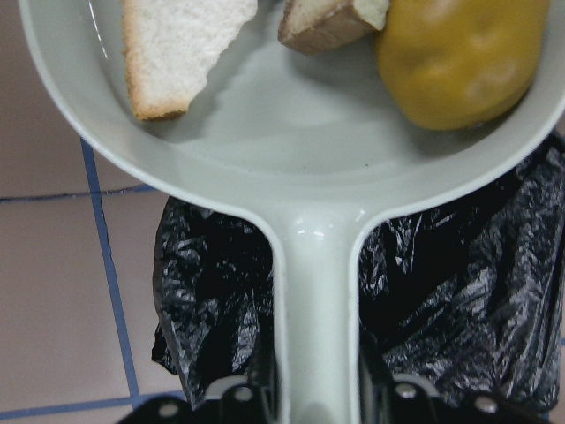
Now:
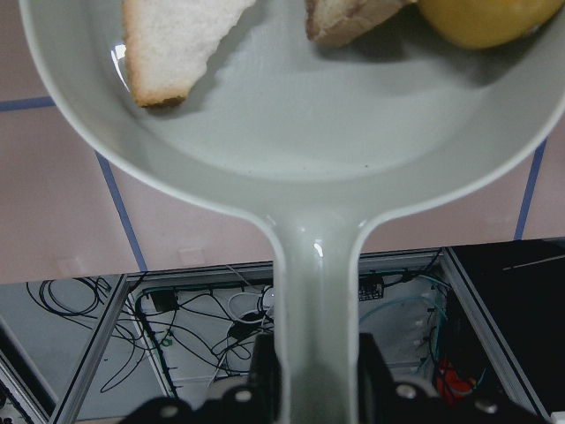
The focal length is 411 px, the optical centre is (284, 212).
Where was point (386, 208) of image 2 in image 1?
moved
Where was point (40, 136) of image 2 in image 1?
[88, 412]
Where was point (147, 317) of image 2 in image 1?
out of view
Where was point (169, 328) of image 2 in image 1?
out of view
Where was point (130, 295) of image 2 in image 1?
out of view
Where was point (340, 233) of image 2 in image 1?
moved
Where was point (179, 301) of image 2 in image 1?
out of view
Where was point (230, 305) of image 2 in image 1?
out of view
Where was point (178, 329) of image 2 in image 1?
out of view
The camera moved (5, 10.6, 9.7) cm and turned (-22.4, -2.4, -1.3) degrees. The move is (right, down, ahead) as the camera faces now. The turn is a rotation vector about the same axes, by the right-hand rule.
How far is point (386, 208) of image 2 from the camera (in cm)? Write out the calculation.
In image 1: it moved, so can't triangulate
Depth by eye ~ 15.1 cm
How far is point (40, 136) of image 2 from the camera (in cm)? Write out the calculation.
In image 1: (88, 412)
Lens distortion: small
With the camera's turn undone = (88, 412) rotated by (22.4, 2.4, 1.3) degrees = (124, 232)
Shift in y = 232 - 136 = 96 px
Pixels from centre = 232 - 212 = 20 px
Depth = (focal length * move down - pixels from centre * move ahead) / shift = (411 * 10.6 - 20 * 9.7) / 96 = (4356.6 - 194) / 96 = 4162.6 / 96 = 43.4 cm
